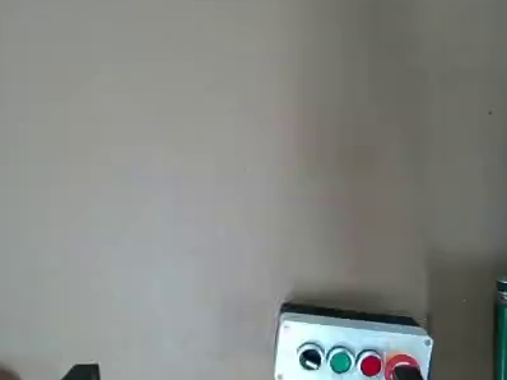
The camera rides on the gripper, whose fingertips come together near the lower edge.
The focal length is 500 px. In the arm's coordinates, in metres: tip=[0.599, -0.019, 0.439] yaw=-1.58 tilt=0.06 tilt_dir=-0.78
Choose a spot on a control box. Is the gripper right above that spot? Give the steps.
Control box: pixel (349, 351)
Where the gripper would land: (259, 225)
Offset right in the picture ≈ 0.097 m
Offset up in the picture ≈ -0.131 m
Picture right, in the arm's axes = (cos(yaw), sin(yaw)) = (cos(-1.58), sin(-1.58)) = (-0.009, -1.000)
Picture up, in the arm's axes = (-sin(yaw), cos(yaw)) = (1.000, -0.009)
Move = offset right · picture right + offset up · picture up = 0.097 · (-0.009, -1.000) + (-0.131) · (1.000, -0.009) = (-0.132, -0.096) m
Target = tip + move = (0.599, -0.019) + (-0.132, -0.096) = (0.467, -0.115) m
Length of the move = √((-0.132)² + (-0.096)²) = 0.163 m
Lined up (within 0.02 m)? 0.163 ≥ 0.02, so no
